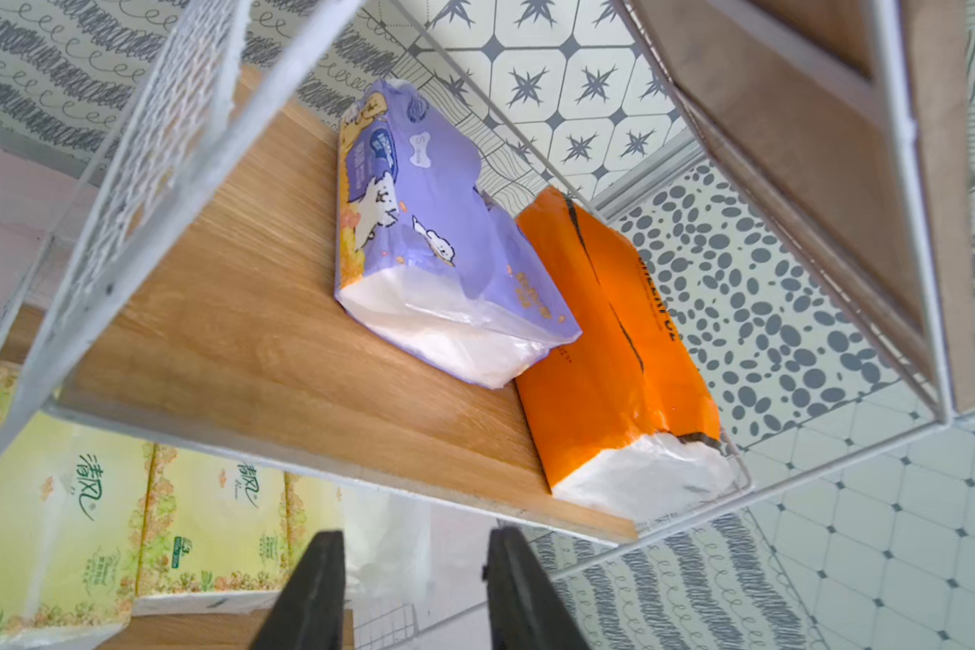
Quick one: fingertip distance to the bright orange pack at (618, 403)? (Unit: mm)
about 150 mm
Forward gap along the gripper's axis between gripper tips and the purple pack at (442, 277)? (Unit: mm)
about 107 mm
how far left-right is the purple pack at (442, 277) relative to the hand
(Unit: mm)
right 10 mm
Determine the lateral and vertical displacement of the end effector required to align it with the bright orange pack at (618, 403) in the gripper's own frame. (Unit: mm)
right 89 mm, down 56 mm
